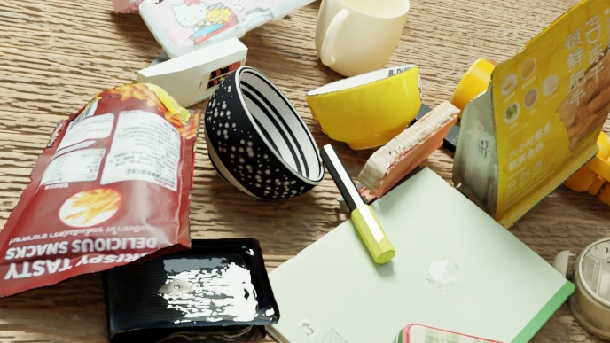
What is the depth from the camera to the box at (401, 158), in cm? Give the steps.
Opposite edges: (358, 191), (457, 108)
Physical span across the view ≈ 12.6 cm
Span in the image = √((457 - 358)² + (191 - 108)²) = 129 px
Focal length ≈ 810 px
Depth = focal length · physical span / span in the image = 810 · 12.6 / 129 = 79.1 cm
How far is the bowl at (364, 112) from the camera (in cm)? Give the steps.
Opposite edges: (312, 116), (420, 87)
Physical span across the view ≈ 11.2 cm
Span in the image = √((420 - 312)² + (116 - 87)²) = 112 px
Depth = focal length · physical span / span in the image = 810 · 11.2 / 112 = 81.0 cm
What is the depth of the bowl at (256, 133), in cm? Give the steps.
Opposite edges: (221, 82), (304, 193)
Physical span across the view ≈ 12.0 cm
Span in the image = √((304 - 221)² + (193 - 82)²) = 139 px
Depth = focal length · physical span / span in the image = 810 · 12.0 / 139 = 69.9 cm
